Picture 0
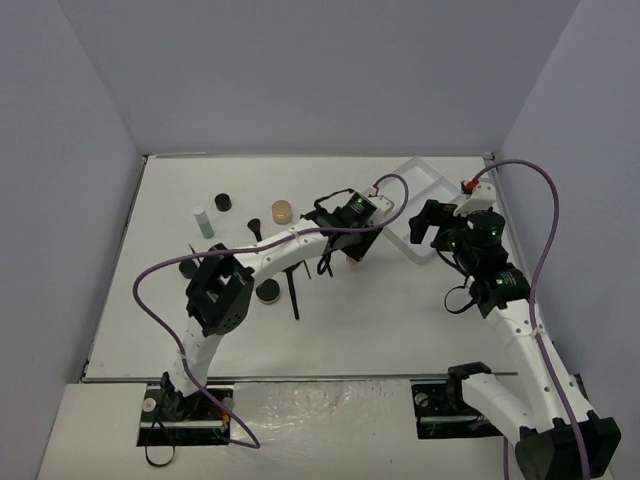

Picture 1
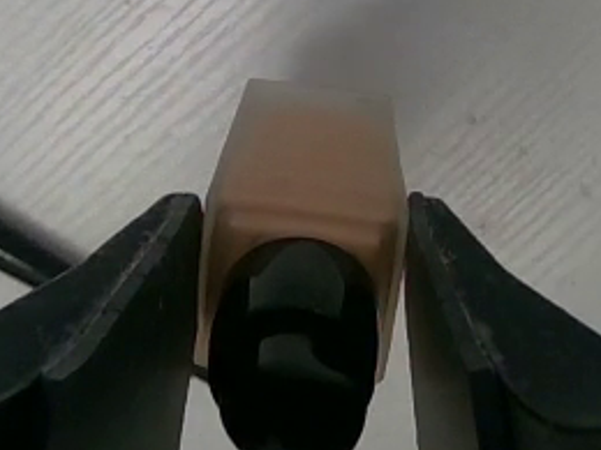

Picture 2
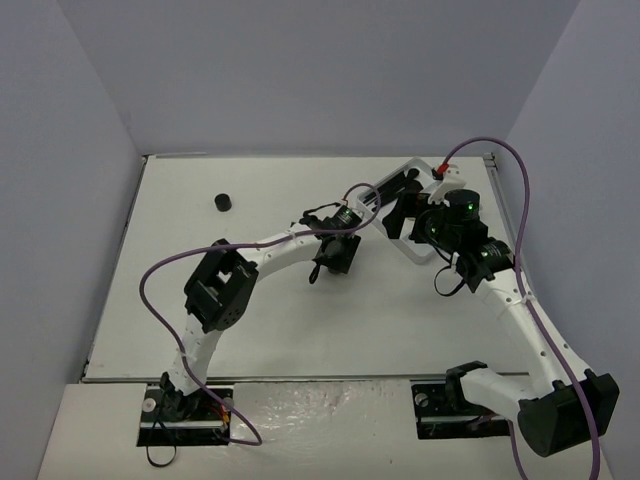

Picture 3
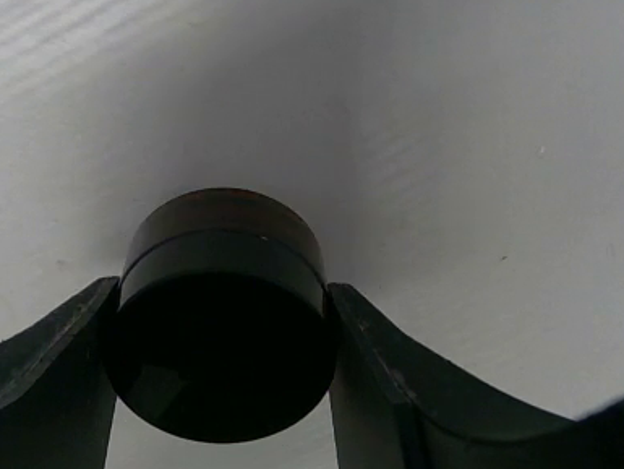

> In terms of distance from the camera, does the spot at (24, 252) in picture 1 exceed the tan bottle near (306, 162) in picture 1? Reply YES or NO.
YES
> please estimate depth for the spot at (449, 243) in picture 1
11.9 centimetres
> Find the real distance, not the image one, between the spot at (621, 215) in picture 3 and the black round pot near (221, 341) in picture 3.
11.0 centimetres
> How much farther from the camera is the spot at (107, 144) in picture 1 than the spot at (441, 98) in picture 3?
7.7 centimetres
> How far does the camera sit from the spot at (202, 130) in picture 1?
22.6 centimetres
